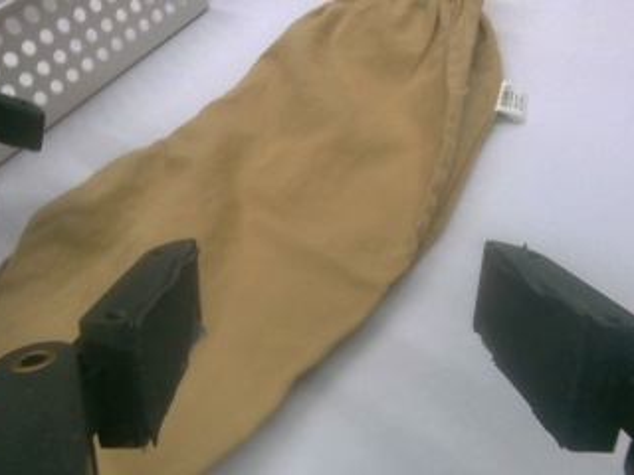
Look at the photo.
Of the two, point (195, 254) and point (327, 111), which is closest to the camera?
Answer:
Point (195, 254).
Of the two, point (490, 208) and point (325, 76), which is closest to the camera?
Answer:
Point (490, 208).
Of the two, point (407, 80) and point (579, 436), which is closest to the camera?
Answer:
Point (579, 436).
